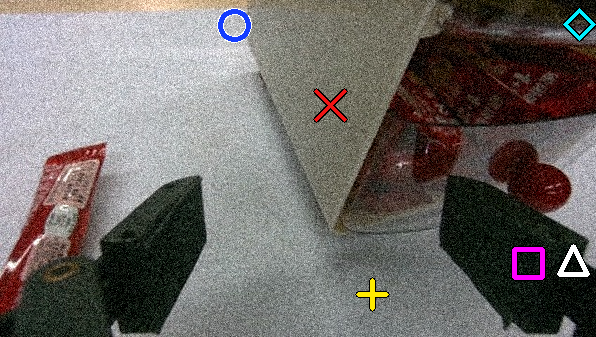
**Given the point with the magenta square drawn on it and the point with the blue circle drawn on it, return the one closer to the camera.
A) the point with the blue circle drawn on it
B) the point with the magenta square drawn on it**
B

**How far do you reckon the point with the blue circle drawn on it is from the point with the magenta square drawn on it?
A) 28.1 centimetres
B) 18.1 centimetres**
A

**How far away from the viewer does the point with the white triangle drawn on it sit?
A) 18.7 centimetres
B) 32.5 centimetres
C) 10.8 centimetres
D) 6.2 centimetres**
D

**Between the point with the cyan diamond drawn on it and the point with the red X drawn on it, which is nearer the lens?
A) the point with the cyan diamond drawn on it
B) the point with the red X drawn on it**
A

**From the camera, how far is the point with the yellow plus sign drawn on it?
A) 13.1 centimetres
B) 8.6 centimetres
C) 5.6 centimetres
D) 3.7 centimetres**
A

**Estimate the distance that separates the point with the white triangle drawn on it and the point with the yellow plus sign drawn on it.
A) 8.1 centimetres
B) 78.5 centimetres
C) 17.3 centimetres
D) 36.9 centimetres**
A

